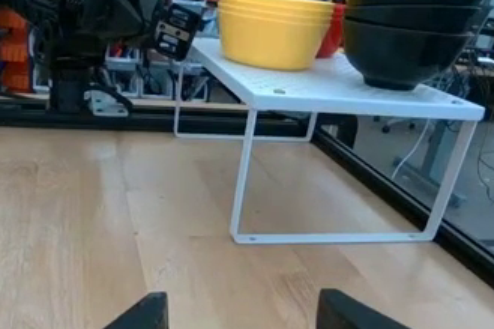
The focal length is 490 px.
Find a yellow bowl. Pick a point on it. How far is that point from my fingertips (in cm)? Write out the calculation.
Where the fingertips would meet: pixel (239, 307), depth ~ 10.9 cm
Yellow bowl: pixel (274, 44), depth ~ 46.9 cm
Forward = object depth - fingertip depth = 46.9 - 10.9 = 36.0 cm
Right of the fingertips ~ 6.9 cm
Down from the fingertips ~ -19.2 cm
Total distance = sqrt(forward**2 + right**2 + down**2) = sqrt(36.0**2 + 6.9**2 + (-19.2)**2) = 41.4 cm
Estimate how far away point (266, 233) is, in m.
0.47
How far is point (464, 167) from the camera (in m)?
3.17
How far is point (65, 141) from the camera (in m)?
0.64
